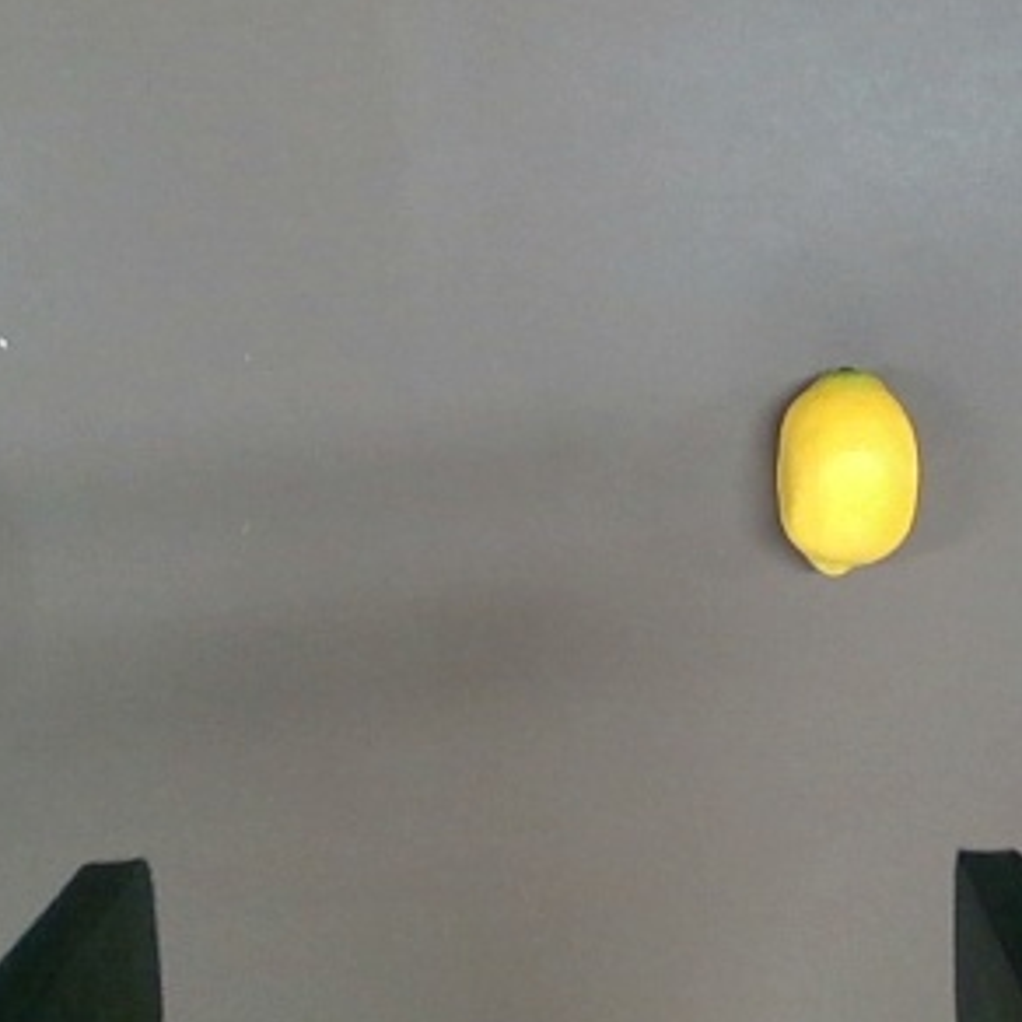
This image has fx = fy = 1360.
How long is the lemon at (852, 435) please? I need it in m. 0.087 m
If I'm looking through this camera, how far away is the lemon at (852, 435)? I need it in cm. 57.7 cm
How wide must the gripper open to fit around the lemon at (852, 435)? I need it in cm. 6.0 cm
